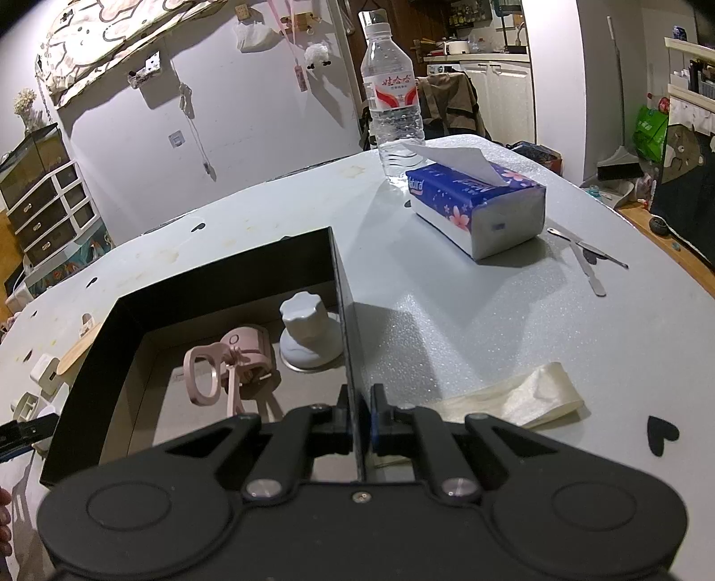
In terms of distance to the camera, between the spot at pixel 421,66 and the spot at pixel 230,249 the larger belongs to the spot at pixel 421,66.
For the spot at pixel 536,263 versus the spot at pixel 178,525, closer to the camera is the spot at pixel 178,525.
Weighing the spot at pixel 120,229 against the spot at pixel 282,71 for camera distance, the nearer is the spot at pixel 282,71.
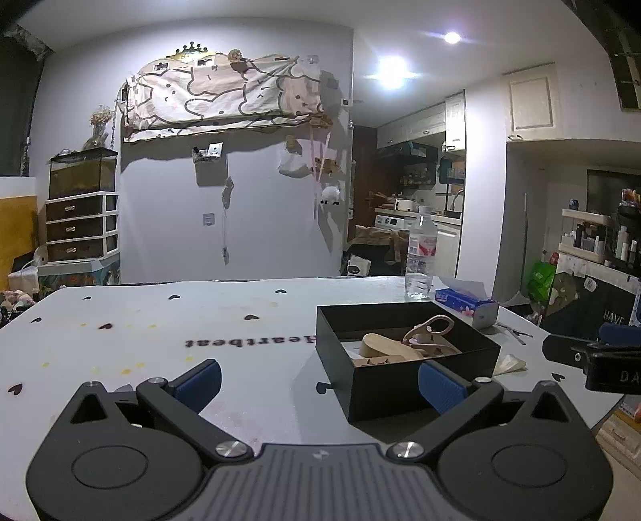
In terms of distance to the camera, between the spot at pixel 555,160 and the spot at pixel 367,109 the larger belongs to the spot at pixel 367,109.
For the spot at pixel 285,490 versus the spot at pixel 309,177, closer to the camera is the spot at pixel 285,490.
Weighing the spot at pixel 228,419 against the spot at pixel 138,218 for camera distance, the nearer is the spot at pixel 228,419.
